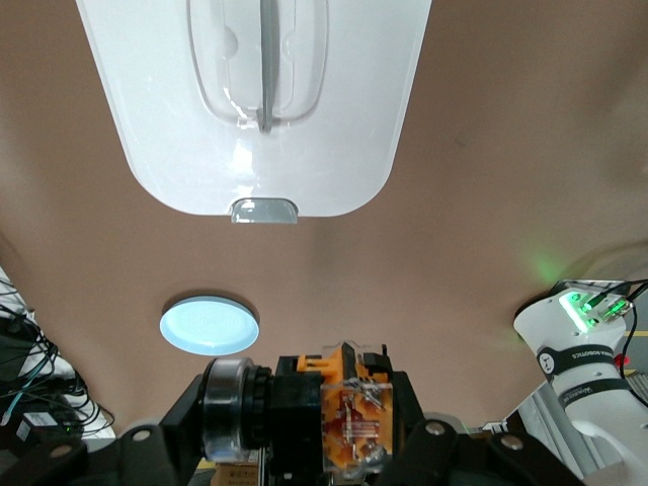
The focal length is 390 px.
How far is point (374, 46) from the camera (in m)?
0.29
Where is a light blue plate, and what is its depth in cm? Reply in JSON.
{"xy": [206, 324], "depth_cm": 75.2}
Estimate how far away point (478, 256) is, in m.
0.69
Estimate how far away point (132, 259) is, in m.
0.63
